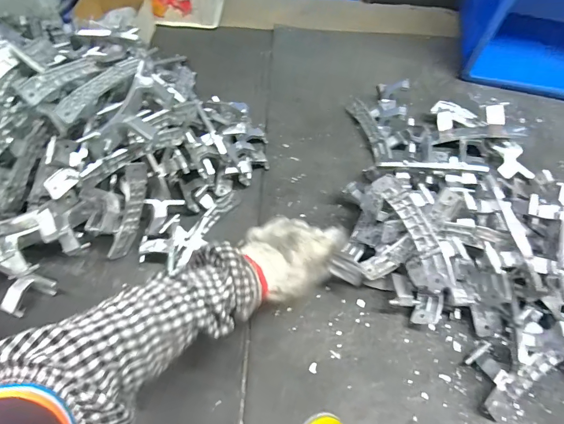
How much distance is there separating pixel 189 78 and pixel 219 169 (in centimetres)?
20.8

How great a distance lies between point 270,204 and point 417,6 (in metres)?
0.67

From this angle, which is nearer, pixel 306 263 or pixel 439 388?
pixel 306 263

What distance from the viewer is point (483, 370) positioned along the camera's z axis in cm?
48.9

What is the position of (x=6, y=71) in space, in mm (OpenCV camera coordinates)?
(-373, -189, 404)

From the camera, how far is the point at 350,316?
507 mm

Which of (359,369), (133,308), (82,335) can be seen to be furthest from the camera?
(359,369)

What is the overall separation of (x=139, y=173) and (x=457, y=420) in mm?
495

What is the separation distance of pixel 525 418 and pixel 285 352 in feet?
0.93

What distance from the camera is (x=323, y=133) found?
65.9 centimetres

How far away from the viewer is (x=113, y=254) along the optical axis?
48.4cm

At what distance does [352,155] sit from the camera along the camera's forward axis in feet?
2.11

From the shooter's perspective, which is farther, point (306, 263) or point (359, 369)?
point (359, 369)

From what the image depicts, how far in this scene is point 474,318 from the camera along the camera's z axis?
50.9cm

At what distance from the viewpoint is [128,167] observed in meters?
0.43

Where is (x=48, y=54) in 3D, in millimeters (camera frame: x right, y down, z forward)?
(-348, -235, 451)

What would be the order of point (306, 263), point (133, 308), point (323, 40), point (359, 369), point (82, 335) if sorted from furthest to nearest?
point (323, 40)
point (359, 369)
point (306, 263)
point (133, 308)
point (82, 335)

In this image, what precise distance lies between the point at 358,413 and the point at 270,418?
0.10m

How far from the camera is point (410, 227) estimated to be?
0.47 metres

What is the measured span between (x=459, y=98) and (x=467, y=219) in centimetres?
32.8

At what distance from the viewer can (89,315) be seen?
0.971 ft

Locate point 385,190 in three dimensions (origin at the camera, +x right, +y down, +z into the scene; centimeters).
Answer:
(13.8, -3.3, 49.4)

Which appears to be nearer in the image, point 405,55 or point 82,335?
point 82,335
